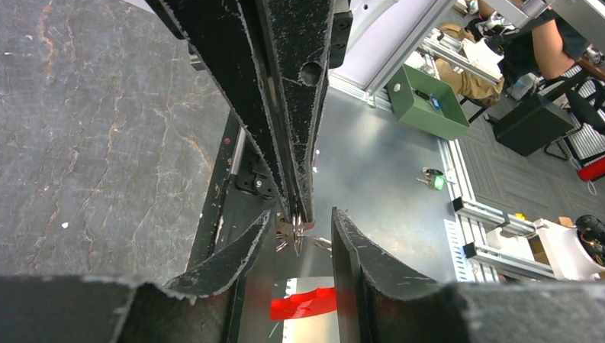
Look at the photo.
(1) the depth at the spot at pixel (x=208, y=213) in feet? Return JSON.
Solution: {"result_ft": 1.6}
(2) the depth at the spot at pixel (x=588, y=135) in feet? Return JSON.
Solution: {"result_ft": 11.5}
(3) the depth at the spot at pixel (x=471, y=143) in feet? Return JSON.
Solution: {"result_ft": 8.7}
(4) the depth at the spot at pixel (x=558, y=113) in feet? Return JSON.
Solution: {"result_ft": 8.9}
(5) the depth at the spot at pixel (x=453, y=274) in feet? Return JSON.
Solution: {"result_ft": 2.1}
(6) the depth at the spot at pixel (x=481, y=76) in feet? Return JSON.
Solution: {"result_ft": 4.2}
